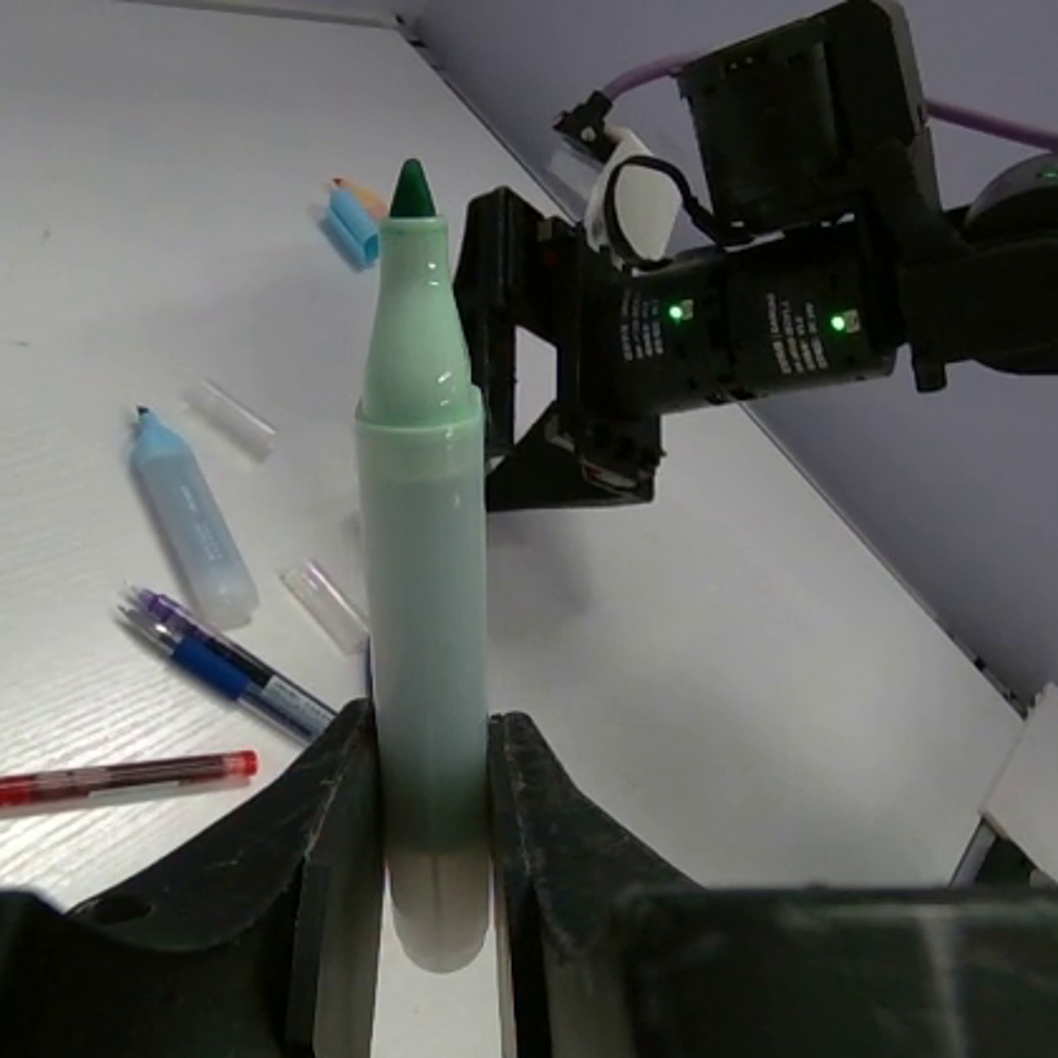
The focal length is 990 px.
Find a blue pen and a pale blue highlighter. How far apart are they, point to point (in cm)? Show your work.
Blue pen: at (187, 653), depth ≈ 35.7 cm
Pale blue highlighter: at (164, 467), depth ≈ 39.3 cm
Gap in the image plane ≈ 7.6 cm
Depth gap = 39.3 - 35.7 = 3.6 cm
Straight-line distance = √(gap in the image plane² + depth gap²) = √(7.6² + 3.6²) = 8.4 cm
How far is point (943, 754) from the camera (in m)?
0.587
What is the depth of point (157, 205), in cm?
50.0
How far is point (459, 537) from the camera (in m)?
0.111
